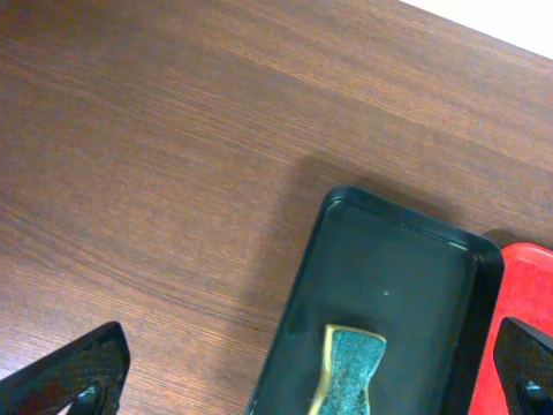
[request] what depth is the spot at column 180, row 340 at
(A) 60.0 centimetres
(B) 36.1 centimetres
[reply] B
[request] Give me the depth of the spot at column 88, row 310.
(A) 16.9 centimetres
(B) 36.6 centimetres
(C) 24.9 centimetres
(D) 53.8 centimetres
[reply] B
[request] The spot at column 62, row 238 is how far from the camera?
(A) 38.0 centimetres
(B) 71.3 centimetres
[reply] A
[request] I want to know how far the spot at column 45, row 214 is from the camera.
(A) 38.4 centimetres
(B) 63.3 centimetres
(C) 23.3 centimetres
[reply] A
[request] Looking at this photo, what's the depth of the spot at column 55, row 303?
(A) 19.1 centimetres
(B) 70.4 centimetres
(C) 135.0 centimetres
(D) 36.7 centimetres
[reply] D
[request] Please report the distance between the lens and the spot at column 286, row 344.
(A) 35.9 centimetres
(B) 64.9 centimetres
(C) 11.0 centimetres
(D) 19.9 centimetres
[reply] A
